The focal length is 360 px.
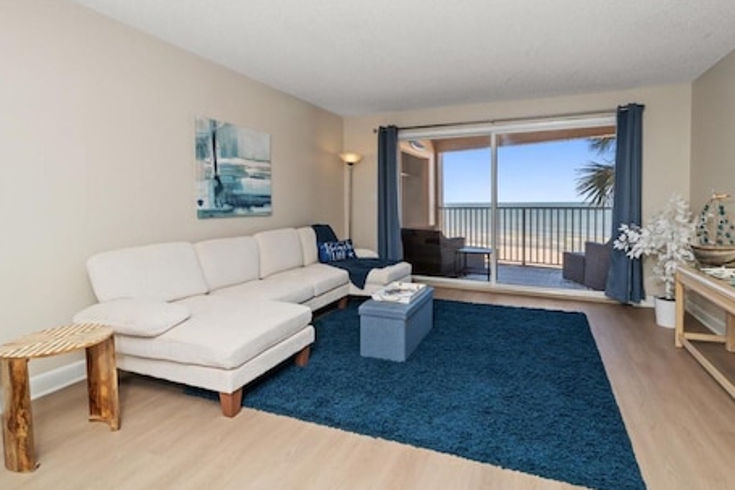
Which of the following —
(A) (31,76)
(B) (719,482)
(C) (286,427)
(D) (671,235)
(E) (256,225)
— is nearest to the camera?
(B) (719,482)

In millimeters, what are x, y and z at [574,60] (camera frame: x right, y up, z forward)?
(1821, 1613, 2750)

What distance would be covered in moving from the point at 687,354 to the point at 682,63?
2478 mm

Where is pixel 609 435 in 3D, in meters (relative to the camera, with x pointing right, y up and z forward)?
(1.17, -0.90, 1.60)

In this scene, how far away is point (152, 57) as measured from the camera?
287 cm

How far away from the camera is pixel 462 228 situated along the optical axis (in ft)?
17.1

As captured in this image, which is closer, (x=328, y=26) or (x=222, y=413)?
(x=222, y=413)

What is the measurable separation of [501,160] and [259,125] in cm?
287

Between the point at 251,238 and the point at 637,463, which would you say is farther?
the point at 251,238

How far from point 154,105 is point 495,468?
3249 millimetres

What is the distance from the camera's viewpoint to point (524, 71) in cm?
307

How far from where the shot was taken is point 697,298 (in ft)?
9.84

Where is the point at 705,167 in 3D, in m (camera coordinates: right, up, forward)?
(3.19, 0.73, 2.85)

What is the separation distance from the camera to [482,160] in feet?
14.7

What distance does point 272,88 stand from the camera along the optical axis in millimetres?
3906

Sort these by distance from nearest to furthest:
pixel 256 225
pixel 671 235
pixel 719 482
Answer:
1. pixel 719 482
2. pixel 671 235
3. pixel 256 225

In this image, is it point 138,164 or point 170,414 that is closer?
point 170,414

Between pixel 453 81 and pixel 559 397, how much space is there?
2973 mm

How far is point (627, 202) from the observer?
3.42 meters

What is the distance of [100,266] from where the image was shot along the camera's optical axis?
2465 millimetres

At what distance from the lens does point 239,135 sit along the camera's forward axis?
3.55m

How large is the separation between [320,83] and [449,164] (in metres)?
2.10

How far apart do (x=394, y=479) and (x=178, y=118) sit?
3000 millimetres
